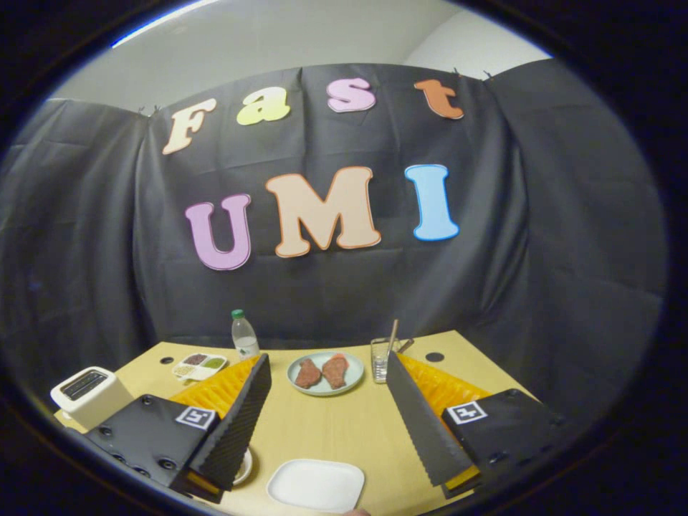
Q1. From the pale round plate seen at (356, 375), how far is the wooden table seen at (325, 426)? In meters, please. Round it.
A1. 0.20 m

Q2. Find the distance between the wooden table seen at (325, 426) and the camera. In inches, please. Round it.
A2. 14 in

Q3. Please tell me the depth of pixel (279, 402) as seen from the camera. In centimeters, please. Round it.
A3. 43 cm

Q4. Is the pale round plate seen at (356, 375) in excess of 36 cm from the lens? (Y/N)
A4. Y

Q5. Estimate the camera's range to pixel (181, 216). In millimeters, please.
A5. 778 mm

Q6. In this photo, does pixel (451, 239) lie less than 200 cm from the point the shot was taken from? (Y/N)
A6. Y

